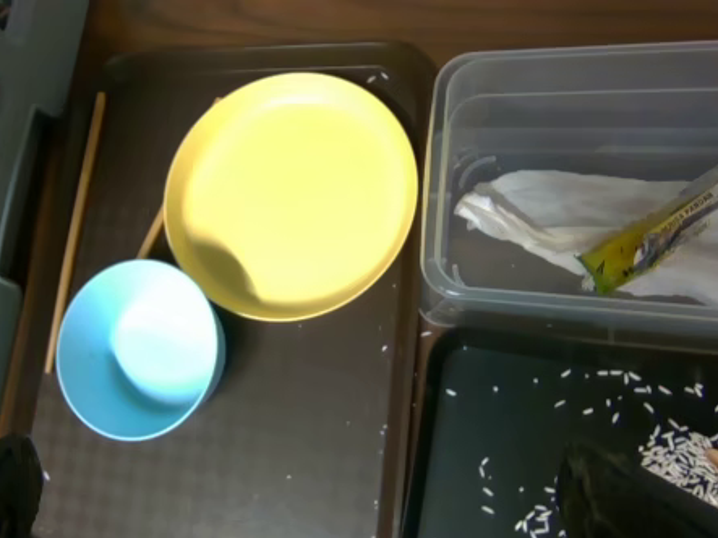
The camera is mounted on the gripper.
What is the remaining forward travel for the fingers to reach the black tray at pixel (503, 426) in centimetres? Reply in plain English.
Answer: Roughly 19.3 centimetres.
How much more forward travel do the fingers need to be level with the blue bowl at pixel (140, 357) in centimetres? Reply in plain English.
Answer: Roughly 26.7 centimetres ahead of the tips.
Is the blue bowl at pixel (140, 357) to the gripper's left or to its right? Reply in plain English.
Answer: Left.
What lateral offset separates the black tray at pixel (503, 426) from the gripper's fingertips in centimetres? Reply in plain English.
Answer: It's 13.2 centimetres to the right.
